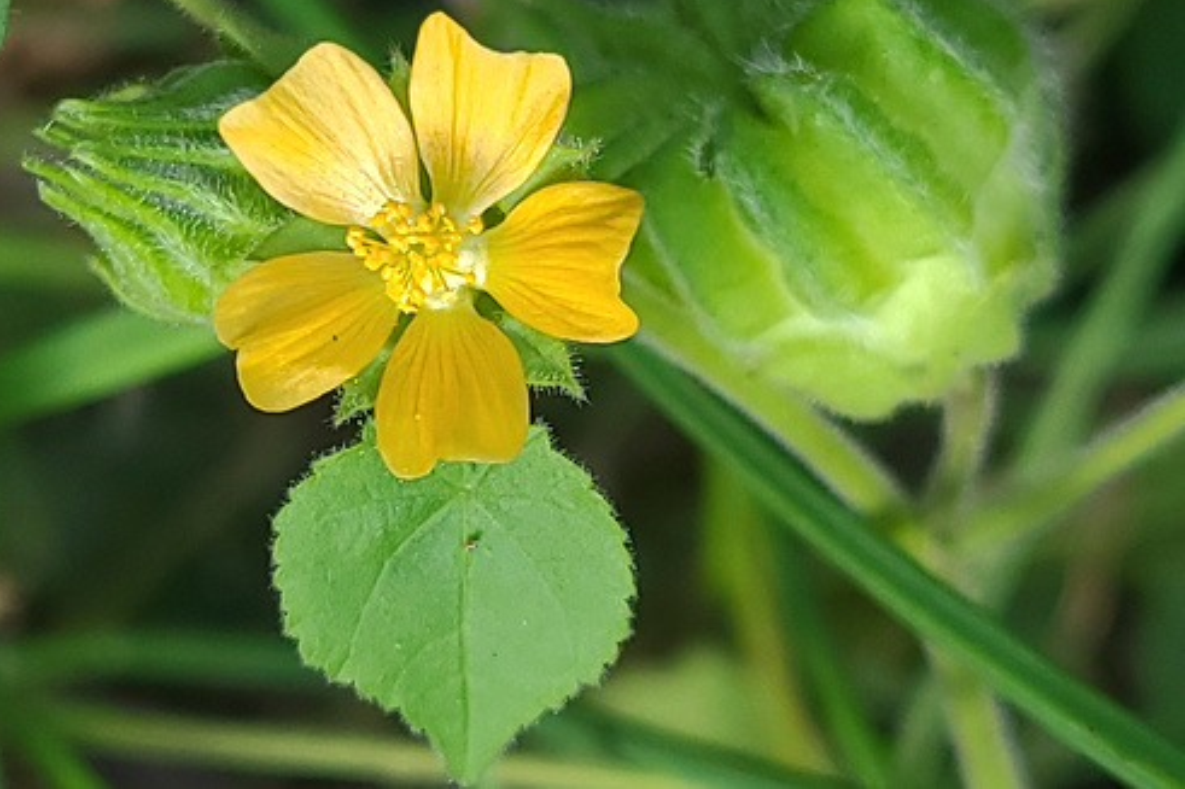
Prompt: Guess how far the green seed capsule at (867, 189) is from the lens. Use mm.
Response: 118 mm

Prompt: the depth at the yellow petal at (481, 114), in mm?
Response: 113 mm

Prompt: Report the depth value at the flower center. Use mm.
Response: 116 mm

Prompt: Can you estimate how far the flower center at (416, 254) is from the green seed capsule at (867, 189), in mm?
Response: 20 mm

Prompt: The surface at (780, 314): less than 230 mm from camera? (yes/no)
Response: yes

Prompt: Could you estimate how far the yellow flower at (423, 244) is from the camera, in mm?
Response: 116 mm

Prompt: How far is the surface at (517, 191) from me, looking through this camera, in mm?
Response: 115 mm

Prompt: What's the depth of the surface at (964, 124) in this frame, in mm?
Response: 120 mm

